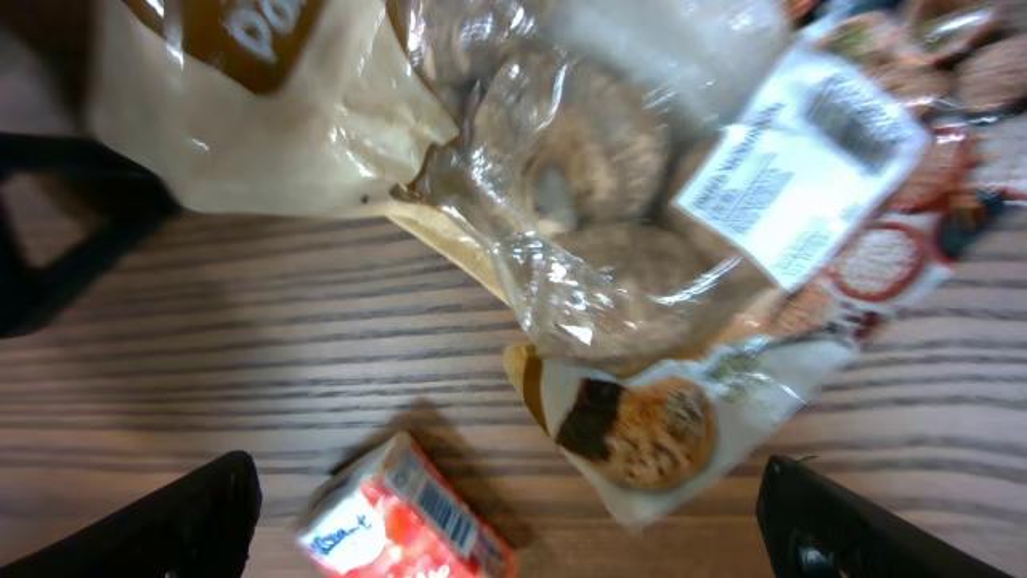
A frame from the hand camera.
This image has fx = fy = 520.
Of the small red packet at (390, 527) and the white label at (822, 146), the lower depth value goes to the white label.
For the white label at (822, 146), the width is 1.9 inches.
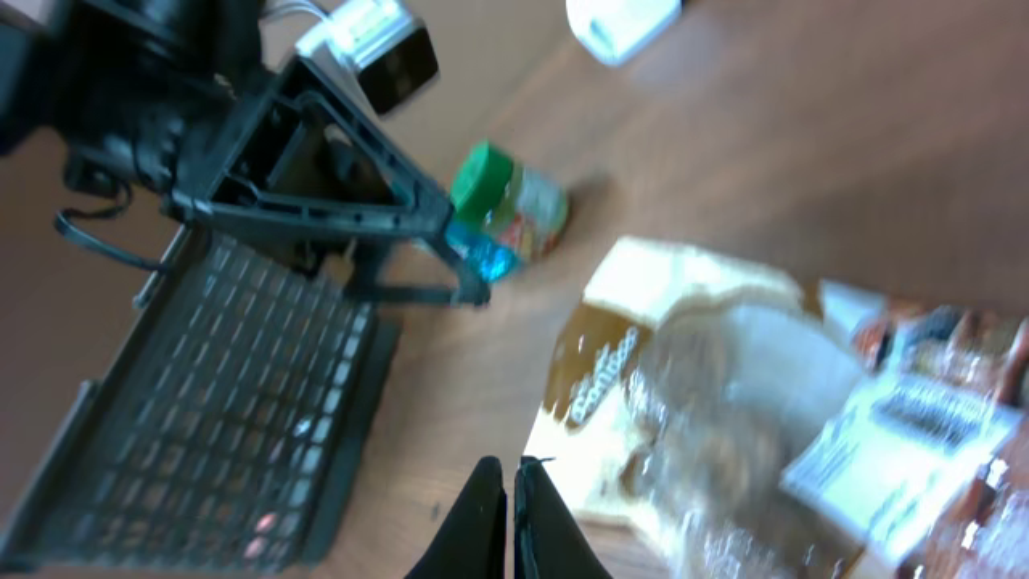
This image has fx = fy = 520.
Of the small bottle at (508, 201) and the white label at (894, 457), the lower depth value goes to the white label.
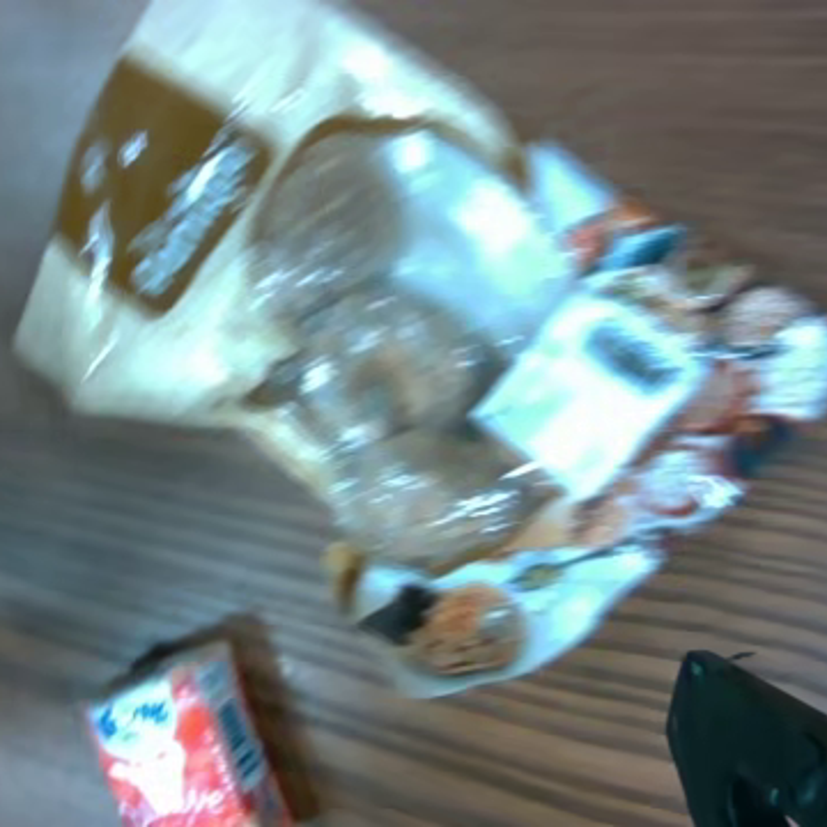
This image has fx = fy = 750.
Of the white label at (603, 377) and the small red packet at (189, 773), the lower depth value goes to the white label.
